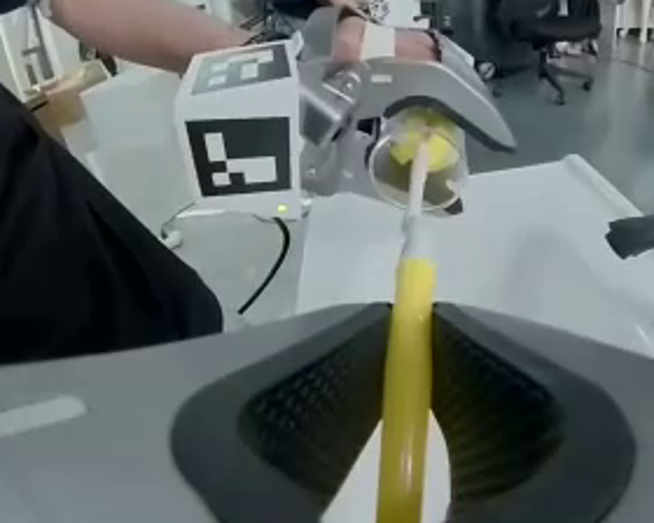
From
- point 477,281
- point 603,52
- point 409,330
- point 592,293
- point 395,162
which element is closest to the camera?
point 409,330

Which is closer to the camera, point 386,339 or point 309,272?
point 386,339

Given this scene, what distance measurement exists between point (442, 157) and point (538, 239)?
0.246m

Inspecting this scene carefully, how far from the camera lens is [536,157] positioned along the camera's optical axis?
1.274m

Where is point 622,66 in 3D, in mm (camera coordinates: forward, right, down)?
(1786, 2247, -1347)

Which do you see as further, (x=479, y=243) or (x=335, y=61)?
(x=479, y=243)

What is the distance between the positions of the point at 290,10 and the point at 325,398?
1.341m

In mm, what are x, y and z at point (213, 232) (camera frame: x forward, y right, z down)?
(1808, -563, -126)

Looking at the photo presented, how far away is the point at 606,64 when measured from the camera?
186.7cm

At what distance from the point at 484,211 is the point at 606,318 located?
0.199 metres

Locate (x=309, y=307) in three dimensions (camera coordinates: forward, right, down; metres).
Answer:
(0.379, -0.018, 0.046)

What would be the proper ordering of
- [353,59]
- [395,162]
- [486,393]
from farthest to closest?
[395,162], [353,59], [486,393]

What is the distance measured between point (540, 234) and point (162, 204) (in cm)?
212.0

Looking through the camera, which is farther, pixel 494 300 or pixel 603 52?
pixel 603 52

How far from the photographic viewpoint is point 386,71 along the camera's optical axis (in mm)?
161

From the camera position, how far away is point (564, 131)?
4.438 feet

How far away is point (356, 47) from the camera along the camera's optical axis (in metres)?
0.163

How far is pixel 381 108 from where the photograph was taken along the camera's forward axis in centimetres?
17.7

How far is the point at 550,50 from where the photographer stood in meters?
1.532

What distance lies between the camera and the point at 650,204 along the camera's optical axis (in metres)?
0.902

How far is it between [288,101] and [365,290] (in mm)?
252

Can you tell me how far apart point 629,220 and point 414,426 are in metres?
0.200

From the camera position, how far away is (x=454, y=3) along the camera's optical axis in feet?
6.069
